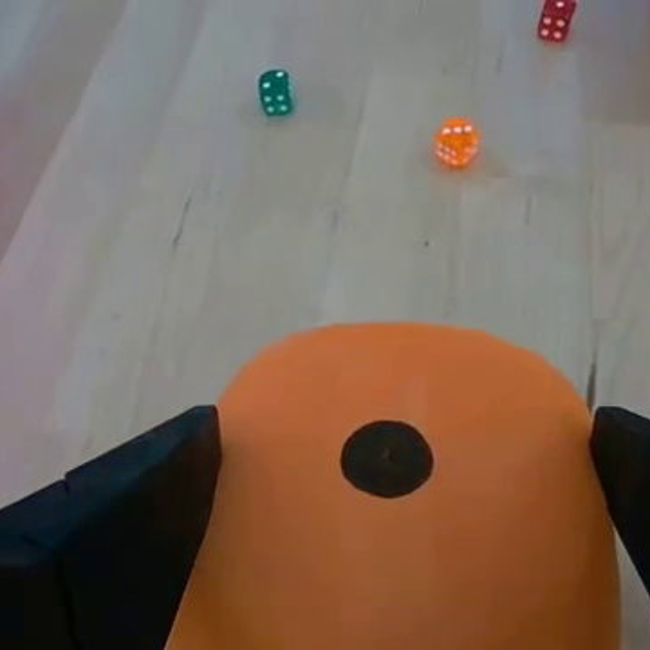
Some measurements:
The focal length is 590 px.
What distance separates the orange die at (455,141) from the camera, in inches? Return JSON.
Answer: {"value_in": 10.6}
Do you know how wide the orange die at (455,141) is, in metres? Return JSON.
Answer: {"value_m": 0.021}
